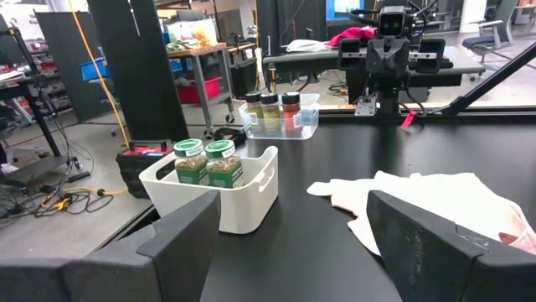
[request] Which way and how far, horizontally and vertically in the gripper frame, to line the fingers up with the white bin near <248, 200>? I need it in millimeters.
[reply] left: 40mm, down: 127mm
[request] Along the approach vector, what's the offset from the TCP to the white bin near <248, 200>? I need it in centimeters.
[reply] roughly 22.2cm
